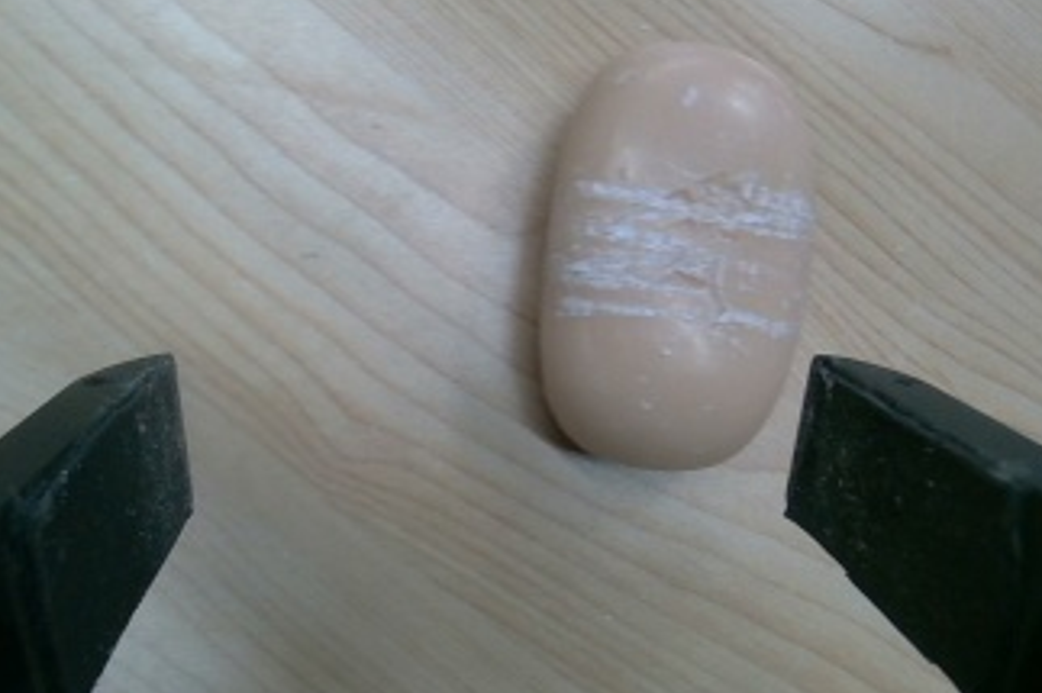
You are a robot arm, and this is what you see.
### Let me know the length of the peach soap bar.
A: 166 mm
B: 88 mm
B

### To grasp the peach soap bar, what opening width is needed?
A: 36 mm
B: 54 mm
B

